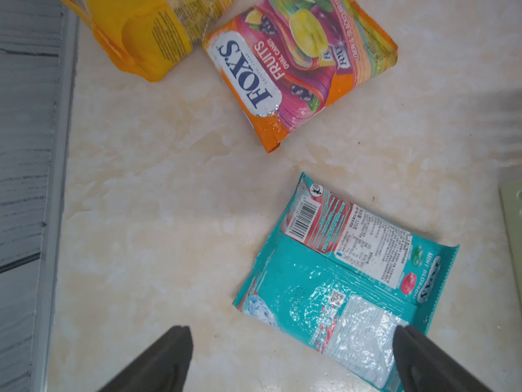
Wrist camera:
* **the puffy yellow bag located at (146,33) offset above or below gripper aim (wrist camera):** up 12.9 cm
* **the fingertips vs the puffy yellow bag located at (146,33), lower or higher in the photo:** lower
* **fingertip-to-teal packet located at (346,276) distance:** 10.5 cm
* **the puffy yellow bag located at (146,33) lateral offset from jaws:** left 12.3 cm
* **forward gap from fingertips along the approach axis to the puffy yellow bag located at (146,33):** 17.5 cm
